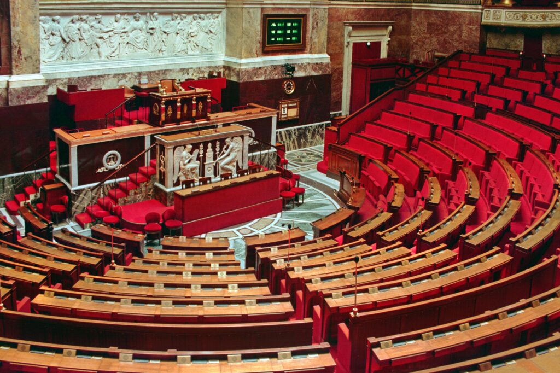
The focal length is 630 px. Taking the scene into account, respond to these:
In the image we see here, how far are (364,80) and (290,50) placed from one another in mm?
2445

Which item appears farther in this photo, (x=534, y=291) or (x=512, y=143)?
(x=512, y=143)

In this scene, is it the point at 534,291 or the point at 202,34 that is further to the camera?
the point at 202,34

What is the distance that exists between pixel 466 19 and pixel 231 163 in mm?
7458

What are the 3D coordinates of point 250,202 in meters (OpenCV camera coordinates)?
(-0.47, 0.26, 10.07)

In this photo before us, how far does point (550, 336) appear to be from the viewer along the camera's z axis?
4.57 metres

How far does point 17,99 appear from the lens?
32.4 feet

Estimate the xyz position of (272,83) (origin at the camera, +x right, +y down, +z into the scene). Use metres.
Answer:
(-0.17, -2.19, 13.38)

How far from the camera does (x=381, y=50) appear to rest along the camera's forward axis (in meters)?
15.7

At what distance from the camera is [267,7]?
42.3 feet

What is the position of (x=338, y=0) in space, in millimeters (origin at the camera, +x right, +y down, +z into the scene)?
(1325, -4224, 14336)

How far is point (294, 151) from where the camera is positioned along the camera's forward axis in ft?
46.1

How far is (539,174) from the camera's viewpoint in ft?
27.8

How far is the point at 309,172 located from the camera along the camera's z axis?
12586 millimetres

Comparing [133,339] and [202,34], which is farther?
[202,34]

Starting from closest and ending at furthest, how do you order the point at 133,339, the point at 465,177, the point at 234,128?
the point at 133,339 → the point at 465,177 → the point at 234,128

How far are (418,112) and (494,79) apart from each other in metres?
1.92

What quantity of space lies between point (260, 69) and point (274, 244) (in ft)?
20.8

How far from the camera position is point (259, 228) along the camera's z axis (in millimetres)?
9766

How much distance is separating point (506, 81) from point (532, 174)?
172 inches

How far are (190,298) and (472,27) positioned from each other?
37.9 feet

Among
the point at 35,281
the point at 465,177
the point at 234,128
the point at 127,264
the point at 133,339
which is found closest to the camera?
the point at 133,339

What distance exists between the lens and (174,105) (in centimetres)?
1059
